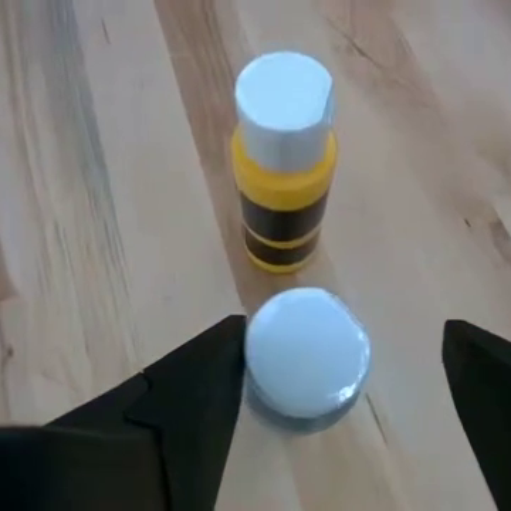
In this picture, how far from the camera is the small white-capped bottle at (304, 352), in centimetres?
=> Roughly 9.5 centimetres from the viewpoint.
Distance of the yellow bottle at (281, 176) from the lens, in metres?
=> 0.138 metres.
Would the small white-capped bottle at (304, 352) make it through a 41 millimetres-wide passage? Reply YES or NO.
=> YES
